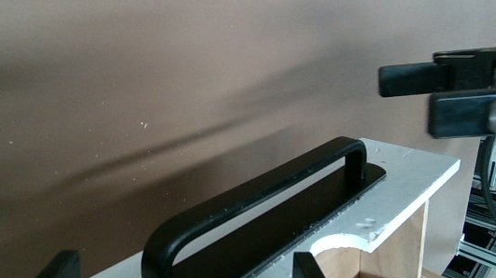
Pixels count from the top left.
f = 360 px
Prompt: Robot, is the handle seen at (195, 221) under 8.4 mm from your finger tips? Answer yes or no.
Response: No.

